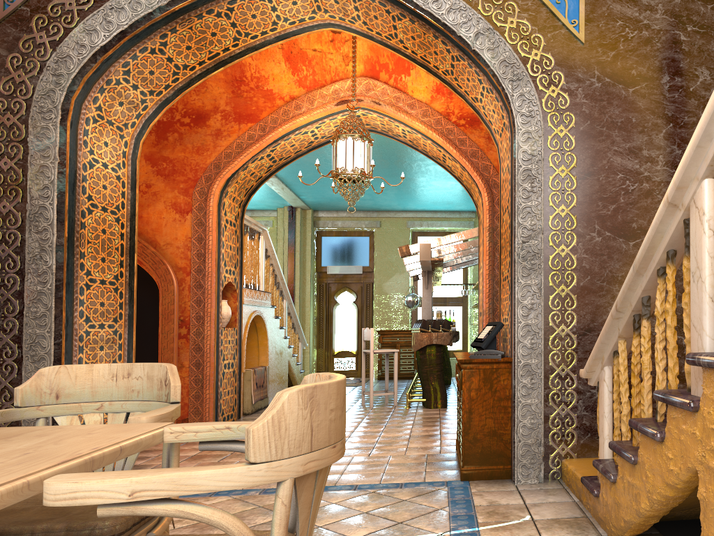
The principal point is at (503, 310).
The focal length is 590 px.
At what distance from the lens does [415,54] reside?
592cm

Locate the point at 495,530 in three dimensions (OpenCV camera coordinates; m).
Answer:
(-0.01, 1.41, 3.82)

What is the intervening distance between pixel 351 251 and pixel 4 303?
37.2ft

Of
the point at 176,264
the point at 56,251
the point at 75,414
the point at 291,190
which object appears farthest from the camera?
the point at 291,190

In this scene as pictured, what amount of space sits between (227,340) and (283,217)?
7634 millimetres

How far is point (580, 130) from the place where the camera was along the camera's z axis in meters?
5.17

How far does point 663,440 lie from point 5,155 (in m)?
5.38

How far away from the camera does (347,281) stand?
52.1ft

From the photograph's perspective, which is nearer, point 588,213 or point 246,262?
point 588,213

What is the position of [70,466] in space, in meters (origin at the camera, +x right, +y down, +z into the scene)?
(-1.02, 0.37, 1.41)

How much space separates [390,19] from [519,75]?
1.42 m

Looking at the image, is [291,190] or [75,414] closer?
[75,414]

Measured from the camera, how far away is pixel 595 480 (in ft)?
13.6

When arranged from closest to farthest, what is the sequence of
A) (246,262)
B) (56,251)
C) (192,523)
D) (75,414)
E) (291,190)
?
(75,414) → (192,523) → (56,251) → (246,262) → (291,190)

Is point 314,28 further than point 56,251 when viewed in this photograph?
Yes

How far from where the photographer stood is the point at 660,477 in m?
2.85

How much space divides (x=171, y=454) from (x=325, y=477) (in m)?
1.23

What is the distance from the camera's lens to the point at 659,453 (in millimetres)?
2836

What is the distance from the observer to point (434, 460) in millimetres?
5870

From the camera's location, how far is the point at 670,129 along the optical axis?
5250 millimetres

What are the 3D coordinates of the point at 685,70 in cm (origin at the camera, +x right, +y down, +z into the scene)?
(161, -213, 528)

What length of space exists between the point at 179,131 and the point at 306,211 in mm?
7473

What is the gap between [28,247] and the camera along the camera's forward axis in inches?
180
